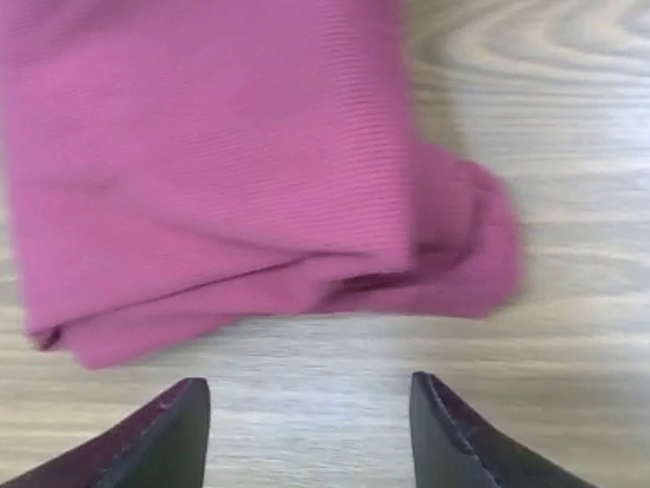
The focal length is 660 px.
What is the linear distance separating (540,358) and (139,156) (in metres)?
0.14

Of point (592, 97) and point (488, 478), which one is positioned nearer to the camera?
point (488, 478)

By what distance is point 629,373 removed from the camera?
197mm

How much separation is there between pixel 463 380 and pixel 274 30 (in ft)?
0.40

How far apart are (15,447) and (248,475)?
11.4cm

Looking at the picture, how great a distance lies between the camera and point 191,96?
0.651 feet

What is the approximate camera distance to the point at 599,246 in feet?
0.66

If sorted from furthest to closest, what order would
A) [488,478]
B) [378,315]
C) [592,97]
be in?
[378,315], [592,97], [488,478]

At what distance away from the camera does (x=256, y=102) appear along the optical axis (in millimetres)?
185

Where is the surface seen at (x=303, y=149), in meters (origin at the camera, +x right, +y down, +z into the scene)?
(-0.006, -0.024, 0.176)

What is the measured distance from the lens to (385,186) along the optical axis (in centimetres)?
16.6

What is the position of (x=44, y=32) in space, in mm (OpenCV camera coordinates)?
(-92, -69, 224)

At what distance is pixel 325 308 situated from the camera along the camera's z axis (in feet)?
0.68

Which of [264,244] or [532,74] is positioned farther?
[532,74]

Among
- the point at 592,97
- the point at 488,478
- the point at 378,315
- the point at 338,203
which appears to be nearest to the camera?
the point at 488,478

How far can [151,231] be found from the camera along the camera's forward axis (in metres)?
0.21

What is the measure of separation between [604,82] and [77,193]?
0.17 metres

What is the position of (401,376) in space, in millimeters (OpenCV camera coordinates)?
(26, 45, 222)

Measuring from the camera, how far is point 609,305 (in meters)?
0.20

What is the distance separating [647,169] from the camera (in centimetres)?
19.6

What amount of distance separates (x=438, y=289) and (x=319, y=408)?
0.216ft

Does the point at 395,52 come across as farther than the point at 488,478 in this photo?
Yes

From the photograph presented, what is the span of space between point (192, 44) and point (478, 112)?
90 mm
